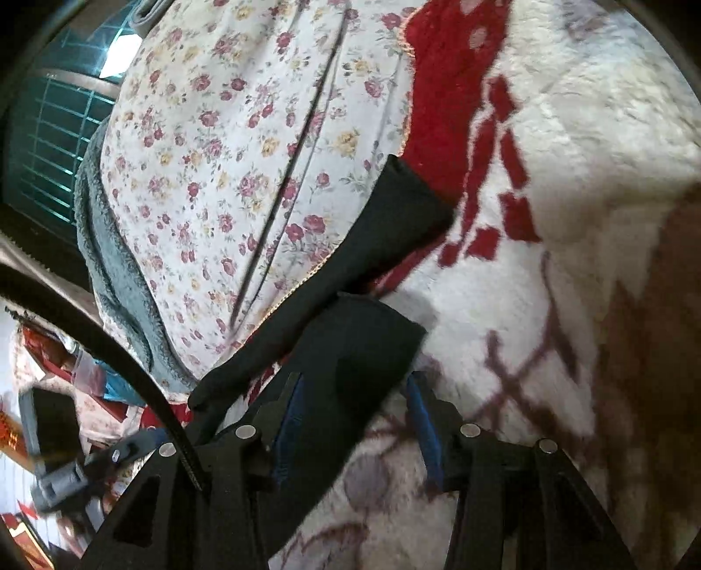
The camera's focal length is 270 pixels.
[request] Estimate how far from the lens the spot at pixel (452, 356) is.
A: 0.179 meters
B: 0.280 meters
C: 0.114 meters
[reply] C
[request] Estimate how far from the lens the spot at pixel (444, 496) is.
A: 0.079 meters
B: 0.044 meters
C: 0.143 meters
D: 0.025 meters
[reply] A
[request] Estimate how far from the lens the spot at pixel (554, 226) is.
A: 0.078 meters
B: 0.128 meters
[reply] A
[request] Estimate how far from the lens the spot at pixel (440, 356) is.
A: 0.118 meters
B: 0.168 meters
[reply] A
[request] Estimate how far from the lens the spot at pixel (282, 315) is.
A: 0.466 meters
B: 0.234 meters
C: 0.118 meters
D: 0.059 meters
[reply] B
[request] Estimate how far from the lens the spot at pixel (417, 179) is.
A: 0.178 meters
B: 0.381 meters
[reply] A
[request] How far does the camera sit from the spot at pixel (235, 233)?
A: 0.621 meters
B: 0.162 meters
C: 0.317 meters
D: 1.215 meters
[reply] C
